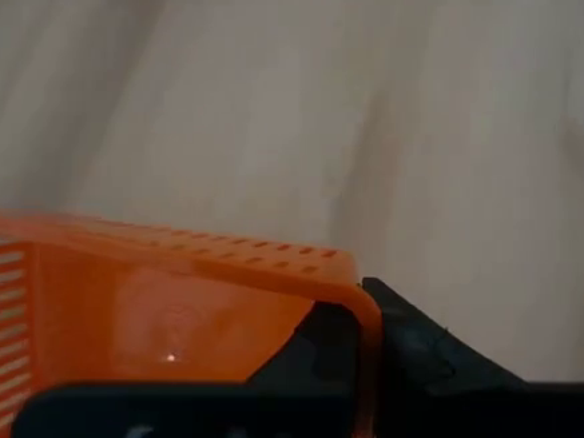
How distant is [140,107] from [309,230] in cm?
9.5

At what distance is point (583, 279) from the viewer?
19.5cm

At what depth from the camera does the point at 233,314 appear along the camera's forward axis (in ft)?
0.578

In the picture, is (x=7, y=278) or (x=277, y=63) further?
(x=277, y=63)

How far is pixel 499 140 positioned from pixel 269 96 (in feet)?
0.370

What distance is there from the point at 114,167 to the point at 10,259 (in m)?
0.055

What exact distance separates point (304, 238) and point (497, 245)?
0.300 ft

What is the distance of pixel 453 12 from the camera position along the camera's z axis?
213 mm

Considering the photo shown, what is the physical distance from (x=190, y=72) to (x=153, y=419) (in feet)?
0.640

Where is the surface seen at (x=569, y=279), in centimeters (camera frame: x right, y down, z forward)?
(13.2, 2.9, 19.5)

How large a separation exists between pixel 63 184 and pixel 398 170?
151 millimetres

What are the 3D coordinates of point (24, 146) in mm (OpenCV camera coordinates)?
(-118, -32, 200)

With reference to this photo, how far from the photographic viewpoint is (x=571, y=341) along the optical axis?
19.1cm

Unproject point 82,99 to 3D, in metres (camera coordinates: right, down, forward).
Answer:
(-0.095, -0.054, 0.204)

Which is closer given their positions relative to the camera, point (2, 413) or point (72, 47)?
point (2, 413)

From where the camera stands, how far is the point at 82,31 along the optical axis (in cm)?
20.9

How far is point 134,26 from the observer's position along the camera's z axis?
0.210 metres

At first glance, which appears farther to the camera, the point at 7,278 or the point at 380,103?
the point at 380,103

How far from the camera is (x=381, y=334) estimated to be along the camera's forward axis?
0.258ft

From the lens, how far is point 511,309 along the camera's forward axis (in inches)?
7.58

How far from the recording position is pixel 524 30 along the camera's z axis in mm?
213
